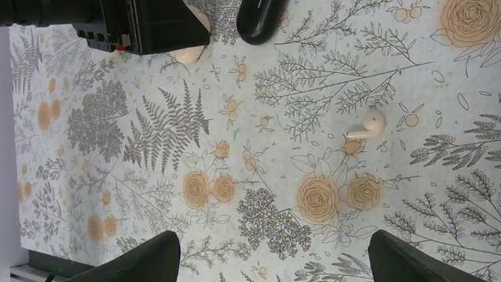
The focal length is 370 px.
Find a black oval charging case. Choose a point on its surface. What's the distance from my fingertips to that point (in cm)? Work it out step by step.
Where the fingertips would meet: at (274, 239), depth ≈ 14.9 cm
Black oval charging case: at (263, 2), depth ≈ 30.5 cm
Ahead = object depth - fingertip depth = 30.5 - 14.9 = 15.6 cm
Right of the fingertips ≈ -1.0 cm
Down from the fingertips ≈ -17.8 cm
Straight-line distance = √(ahead² + right² + down²) = √(15.6² + (-1.0)² + (-17.8)²) = 23.7 cm
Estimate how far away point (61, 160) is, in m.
0.559
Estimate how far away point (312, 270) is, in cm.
31.9
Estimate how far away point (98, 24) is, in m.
0.292
